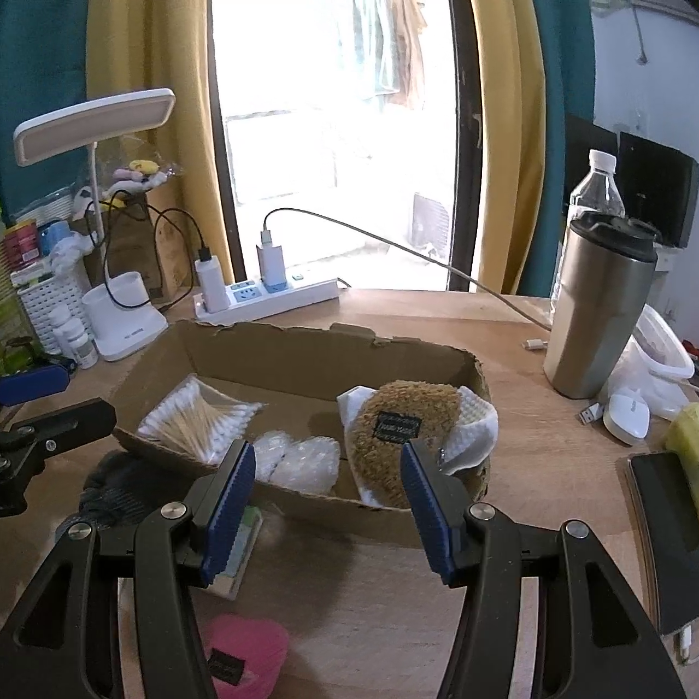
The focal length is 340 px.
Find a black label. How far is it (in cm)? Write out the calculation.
Location: (393, 428)
Edge pixels: (375, 424), (418, 432)
Apparent size = sqrt((418 - 375)^2 + (432 - 424)^2) = 44 px
Actual size: about 2.5 cm
Depth = focal length * actual size / apparent size = 340 * 2.5 / 44 = 19.3 cm
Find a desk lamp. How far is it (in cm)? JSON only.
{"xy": [123, 317], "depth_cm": 39.3}
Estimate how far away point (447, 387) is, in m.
0.191
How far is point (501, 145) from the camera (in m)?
0.651
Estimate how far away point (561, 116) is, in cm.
59.4
